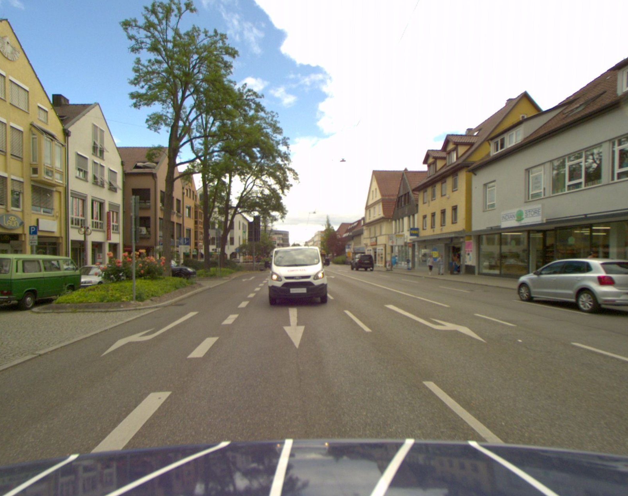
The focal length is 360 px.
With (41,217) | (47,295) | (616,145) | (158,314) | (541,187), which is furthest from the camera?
(41,217)

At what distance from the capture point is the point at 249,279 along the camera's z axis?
28.1 meters

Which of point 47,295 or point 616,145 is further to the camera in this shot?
point 616,145

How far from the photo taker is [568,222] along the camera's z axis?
1750 centimetres

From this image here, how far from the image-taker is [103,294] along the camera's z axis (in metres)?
12.3

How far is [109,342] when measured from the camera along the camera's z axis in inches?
291

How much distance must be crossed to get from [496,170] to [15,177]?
3154cm

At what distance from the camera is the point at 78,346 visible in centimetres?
697

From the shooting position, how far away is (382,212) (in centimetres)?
5406

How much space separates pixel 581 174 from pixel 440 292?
9.96 metres

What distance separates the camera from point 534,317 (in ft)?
30.5

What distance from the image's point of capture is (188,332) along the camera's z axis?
826cm

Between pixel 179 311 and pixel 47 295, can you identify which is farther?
pixel 47 295

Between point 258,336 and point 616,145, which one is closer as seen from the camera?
point 258,336

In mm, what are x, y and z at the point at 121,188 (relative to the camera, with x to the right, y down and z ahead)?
(-20038, -6132, 35911)

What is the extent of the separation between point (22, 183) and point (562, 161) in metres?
32.4

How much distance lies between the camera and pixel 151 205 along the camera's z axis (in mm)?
40311

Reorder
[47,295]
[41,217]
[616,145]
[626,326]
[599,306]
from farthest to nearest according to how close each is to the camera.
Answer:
[41,217], [616,145], [47,295], [599,306], [626,326]

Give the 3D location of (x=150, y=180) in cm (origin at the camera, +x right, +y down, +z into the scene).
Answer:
(-1914, -784, 4054)

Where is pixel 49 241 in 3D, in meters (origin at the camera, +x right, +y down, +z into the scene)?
(-20.70, -0.47, 26.52)

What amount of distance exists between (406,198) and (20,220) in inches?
1471

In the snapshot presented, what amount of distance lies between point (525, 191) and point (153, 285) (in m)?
21.3

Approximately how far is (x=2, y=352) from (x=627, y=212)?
21.4m
